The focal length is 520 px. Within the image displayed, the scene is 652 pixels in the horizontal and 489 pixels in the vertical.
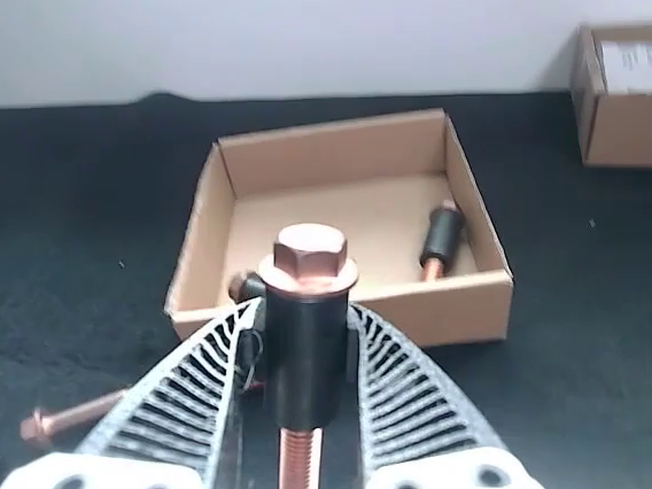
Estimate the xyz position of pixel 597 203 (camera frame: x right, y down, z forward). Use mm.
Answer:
(168, -25, 326)

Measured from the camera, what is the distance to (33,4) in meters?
0.474

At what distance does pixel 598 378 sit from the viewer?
237 mm

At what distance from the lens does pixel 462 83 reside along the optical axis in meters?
0.434

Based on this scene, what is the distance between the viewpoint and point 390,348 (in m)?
0.111

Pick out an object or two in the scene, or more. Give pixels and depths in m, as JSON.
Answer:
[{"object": "copper bolt", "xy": [311, 262], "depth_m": 0.111}, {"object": "loose bolt", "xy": [69, 419], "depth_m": 0.243}]

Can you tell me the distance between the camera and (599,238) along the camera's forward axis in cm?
30.3

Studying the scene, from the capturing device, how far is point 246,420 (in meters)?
0.247

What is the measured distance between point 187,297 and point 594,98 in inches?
10.59

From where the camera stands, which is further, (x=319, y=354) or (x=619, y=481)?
(x=619, y=481)

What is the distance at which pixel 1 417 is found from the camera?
0.880 ft

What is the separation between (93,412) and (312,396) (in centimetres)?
16.8

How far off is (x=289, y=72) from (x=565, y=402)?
13.68 inches

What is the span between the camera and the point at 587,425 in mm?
222

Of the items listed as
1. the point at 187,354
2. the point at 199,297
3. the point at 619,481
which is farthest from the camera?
the point at 199,297

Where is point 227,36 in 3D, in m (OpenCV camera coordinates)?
(-0.086, -0.183, 0.452)

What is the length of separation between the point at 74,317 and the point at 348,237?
17.6cm

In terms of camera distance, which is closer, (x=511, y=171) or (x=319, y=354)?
(x=319, y=354)
